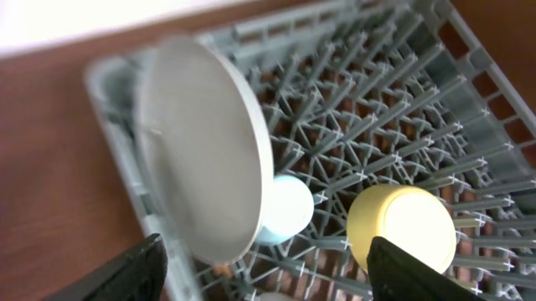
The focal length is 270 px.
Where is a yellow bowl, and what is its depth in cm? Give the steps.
Position in the image: (402, 227)
Edges: (346, 227), (455, 229)
Span in the image = √((455 − 346)² + (229 − 227)²) = 109 px
Real span ≈ 11.7 cm
Distance = focal length × real span ÷ span in the image = 270 × 11.7 ÷ 109 = 29.0 cm
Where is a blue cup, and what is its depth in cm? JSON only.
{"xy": [290, 209], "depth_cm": 25.5}
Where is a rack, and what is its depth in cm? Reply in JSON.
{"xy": [377, 109], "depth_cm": 43.1}
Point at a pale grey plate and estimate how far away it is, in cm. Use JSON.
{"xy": [197, 142], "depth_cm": 23.2}
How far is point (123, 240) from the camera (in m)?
0.321
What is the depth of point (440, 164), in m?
0.427
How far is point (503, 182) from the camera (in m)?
0.428
